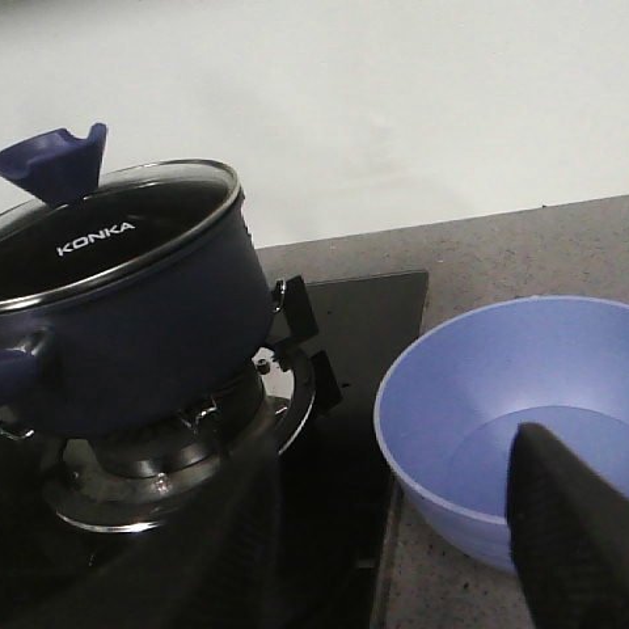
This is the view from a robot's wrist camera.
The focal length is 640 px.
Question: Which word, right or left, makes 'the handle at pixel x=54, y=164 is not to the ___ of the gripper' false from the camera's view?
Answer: Left.

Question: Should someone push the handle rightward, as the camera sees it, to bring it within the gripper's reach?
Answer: Yes.

